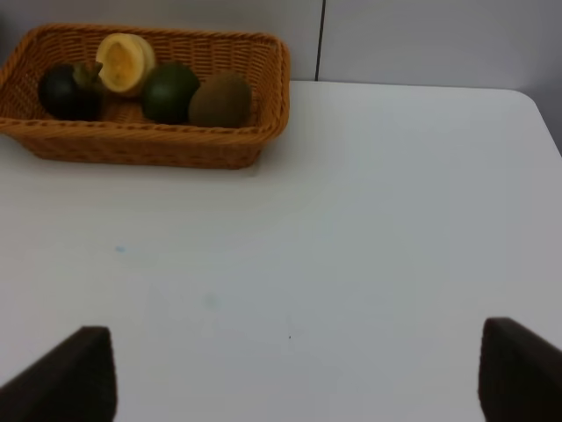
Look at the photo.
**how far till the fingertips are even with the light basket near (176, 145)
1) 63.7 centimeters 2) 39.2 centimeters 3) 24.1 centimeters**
2

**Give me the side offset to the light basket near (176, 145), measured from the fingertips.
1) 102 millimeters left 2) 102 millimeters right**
1

